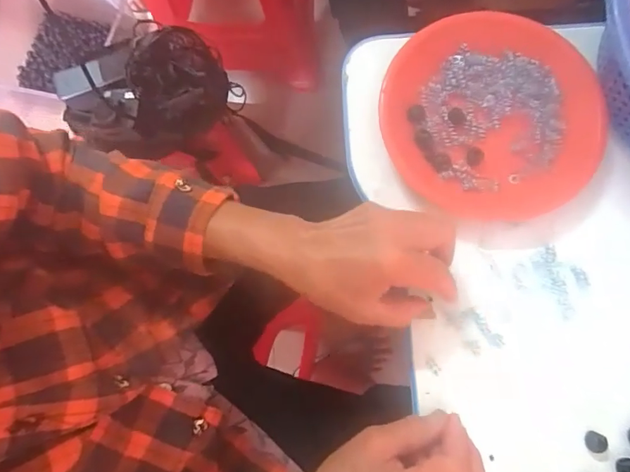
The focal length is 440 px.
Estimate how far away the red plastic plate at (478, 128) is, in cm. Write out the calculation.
Edge pixels: (379, 115), (607, 115)
Physical span ≈ 20.6 cm
Span in the image = 607 − 379 = 228 px
Depth = focal length × physical span / span in the image = 440 × 20.6 / 228 = 39.8 cm
